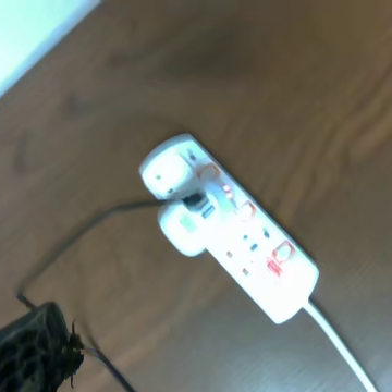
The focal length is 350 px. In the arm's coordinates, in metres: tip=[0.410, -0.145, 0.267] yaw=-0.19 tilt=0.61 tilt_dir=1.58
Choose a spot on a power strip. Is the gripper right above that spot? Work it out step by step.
Power strip: pixel (230, 228)
Going straight down, the gripper lands at: (268, 275)
Error right in the picture ≈ -0.037 m
Error up in the picture ≈ 0.045 m
Picture right, in the arm's axes = (cos(yaw), sin(yaw)) = (cos(-0.19), sin(-0.19)) = (0.982, -0.189)
Picture up, in the arm's axes = (-sin(yaw), cos(yaw)) = (0.189, 0.982)
Move = error right × picture right + error up × picture up = -0.037 × (0.982, -0.189) + 0.045 × (0.189, 0.982) = (-0.028, 0.051) m
Target = tip + move = (0.410, -0.145) + (-0.028, 0.051) = (0.382, -0.094) m
Distance to move = √((-0.028)² + 0.051²) = 0.058 m
Lined up (within 0.02 m)? 0.058 ≥ 0.02, so no
